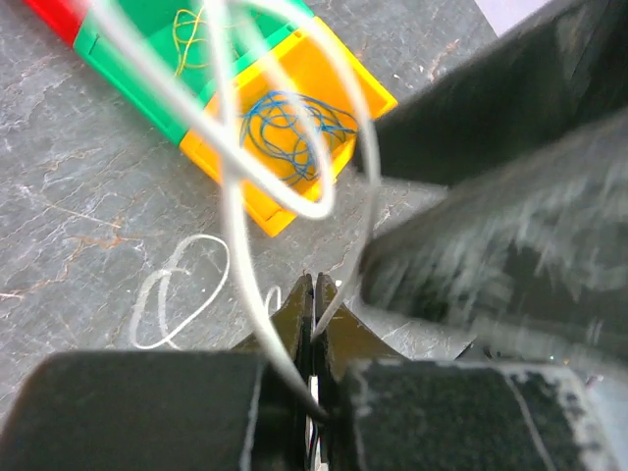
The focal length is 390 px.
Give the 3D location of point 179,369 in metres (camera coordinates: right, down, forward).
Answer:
(-0.012, 0.011, 0.033)

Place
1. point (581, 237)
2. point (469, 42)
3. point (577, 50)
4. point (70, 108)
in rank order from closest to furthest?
point (581, 237)
point (577, 50)
point (70, 108)
point (469, 42)

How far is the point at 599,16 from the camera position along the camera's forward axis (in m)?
0.087

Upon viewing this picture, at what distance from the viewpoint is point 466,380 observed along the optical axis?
32 millimetres

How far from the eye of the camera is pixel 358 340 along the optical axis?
0.086 meters

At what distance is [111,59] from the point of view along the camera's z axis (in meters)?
0.326

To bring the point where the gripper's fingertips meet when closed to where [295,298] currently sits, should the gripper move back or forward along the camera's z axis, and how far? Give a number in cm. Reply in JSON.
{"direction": "back", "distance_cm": 3.1}

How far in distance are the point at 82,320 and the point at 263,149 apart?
0.743ft

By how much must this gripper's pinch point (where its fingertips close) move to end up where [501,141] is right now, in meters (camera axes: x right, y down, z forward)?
(0.051, -0.045, -0.046)

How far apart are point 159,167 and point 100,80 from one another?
0.099m

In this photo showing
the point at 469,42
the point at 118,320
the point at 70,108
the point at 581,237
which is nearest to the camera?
the point at 581,237

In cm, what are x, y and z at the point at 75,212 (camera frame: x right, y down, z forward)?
(-21.1, -2.1, 32.9)

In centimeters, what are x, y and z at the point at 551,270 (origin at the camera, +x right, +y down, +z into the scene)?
(3.3, 0.5, 5.4)

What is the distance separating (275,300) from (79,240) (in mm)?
179

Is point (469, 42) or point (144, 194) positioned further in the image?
point (469, 42)

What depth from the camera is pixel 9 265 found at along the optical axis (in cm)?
30.3

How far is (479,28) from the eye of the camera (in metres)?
0.589

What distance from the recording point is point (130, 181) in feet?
1.154

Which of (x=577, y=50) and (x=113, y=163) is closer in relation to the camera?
(x=577, y=50)

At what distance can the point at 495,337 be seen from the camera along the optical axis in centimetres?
6.1

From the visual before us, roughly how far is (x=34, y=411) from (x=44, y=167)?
0.374 meters

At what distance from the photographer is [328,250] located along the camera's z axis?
408 mm

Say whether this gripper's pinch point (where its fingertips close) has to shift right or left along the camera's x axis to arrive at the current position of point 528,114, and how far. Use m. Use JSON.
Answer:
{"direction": "right", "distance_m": 0.056}

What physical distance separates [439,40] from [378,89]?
0.243 m

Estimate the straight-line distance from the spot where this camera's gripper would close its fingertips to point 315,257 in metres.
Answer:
0.252

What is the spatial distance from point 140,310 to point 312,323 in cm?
28.0

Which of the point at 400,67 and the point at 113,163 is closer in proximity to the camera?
the point at 113,163
